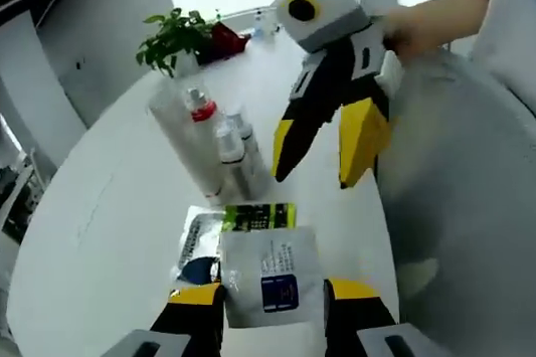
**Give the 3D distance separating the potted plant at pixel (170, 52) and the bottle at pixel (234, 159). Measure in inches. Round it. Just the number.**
33

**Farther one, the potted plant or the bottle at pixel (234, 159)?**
potted plant

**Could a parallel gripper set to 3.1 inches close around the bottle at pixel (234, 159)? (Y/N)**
Y

